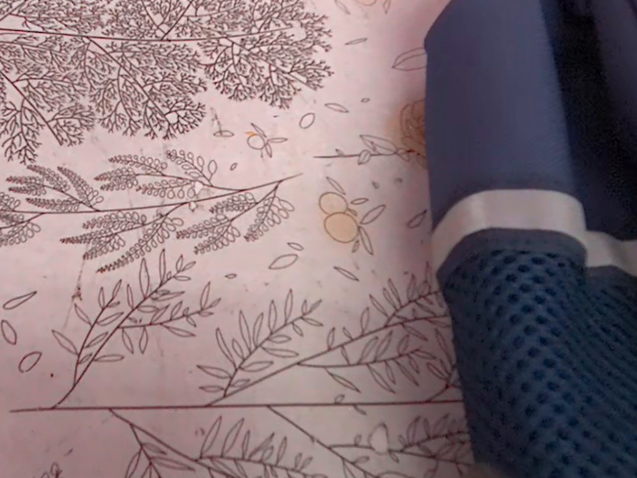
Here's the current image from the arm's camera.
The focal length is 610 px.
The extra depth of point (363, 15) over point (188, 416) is 7.8 cm.
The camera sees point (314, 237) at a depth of 19.0 cm.
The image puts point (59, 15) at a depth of 20.1 cm.
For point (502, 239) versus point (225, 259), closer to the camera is point (502, 239).
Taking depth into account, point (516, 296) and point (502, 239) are 1.2 cm apart.
